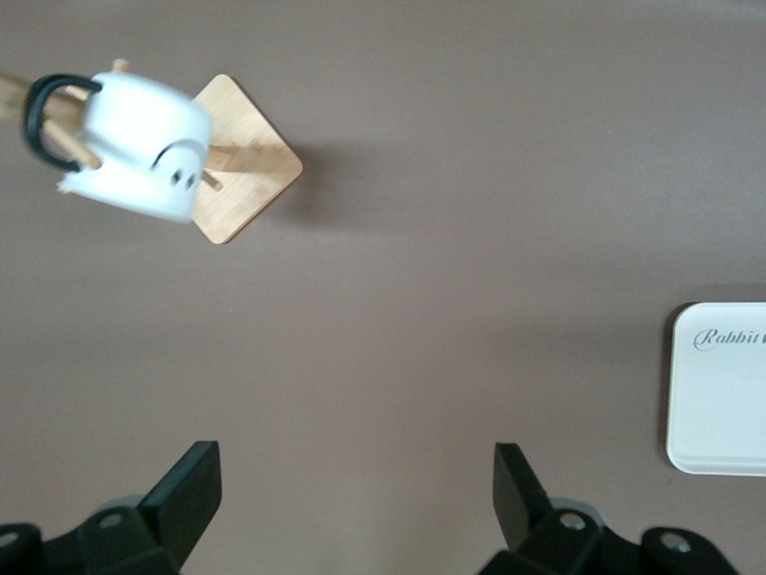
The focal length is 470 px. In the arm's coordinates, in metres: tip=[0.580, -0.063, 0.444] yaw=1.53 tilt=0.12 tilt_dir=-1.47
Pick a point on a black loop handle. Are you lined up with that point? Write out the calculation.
Black loop handle: pixel (41, 90)
Spot straight below the gripper: (420, 303)
Error right in the image ~ -0.225 m
Error up in the image ~ 0.181 m
Image right, in the arm's axes = (cos(yaw), sin(yaw)) = (cos(1.53), sin(1.53)) = (0.041, 0.999)
Image up, in the arm's axes = (-sin(yaw), cos(yaw)) = (-0.999, 0.041)
Move = error right * image right + error up * image up = -0.225 * (0.041, 0.999) + 0.181 * (-0.999, 0.041) = (-0.190, -0.217) m
Goal = tip + move = (0.580, -0.063) + (-0.190, -0.217) = (0.390, -0.280) m
Length of the move = sqrt((-0.190)**2 + (-0.217)**2) = 0.288 m
Lined up (within 0.02 m)? 0.288 >= 0.02, so no
